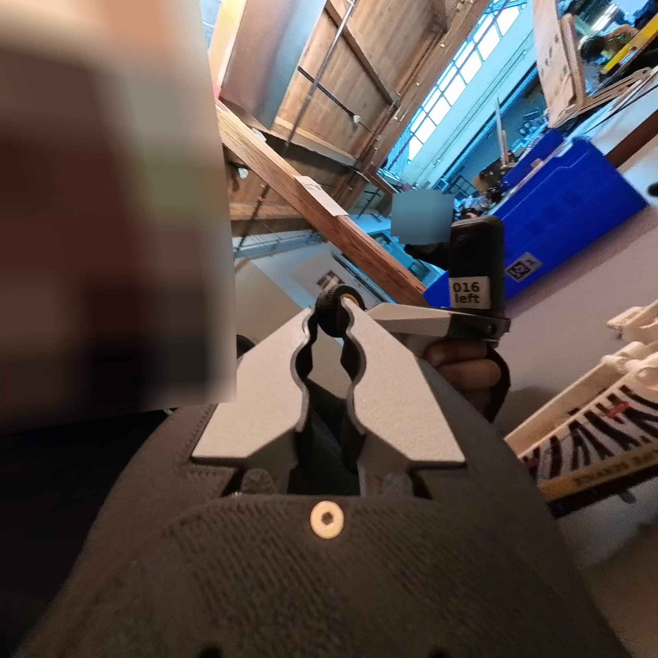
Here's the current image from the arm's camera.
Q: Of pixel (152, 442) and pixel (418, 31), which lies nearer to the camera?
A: Pixel (152, 442).
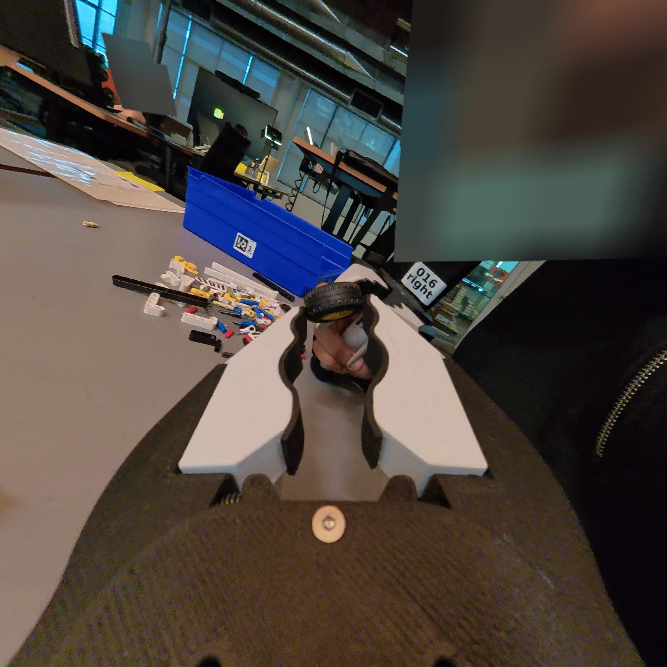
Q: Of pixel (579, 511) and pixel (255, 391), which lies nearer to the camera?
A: Pixel (255, 391).
